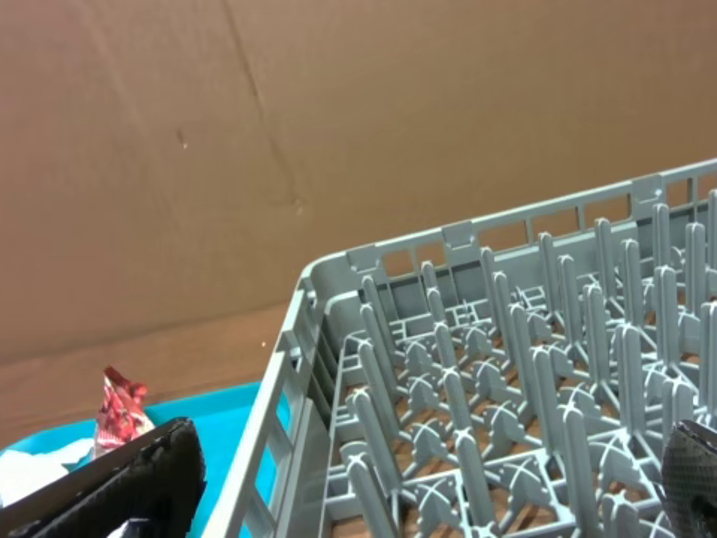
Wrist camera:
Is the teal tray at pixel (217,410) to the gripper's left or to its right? left
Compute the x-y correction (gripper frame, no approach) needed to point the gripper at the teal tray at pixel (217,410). 198 millimeters to the left; 234 millimeters down
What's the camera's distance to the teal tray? 445 millimeters
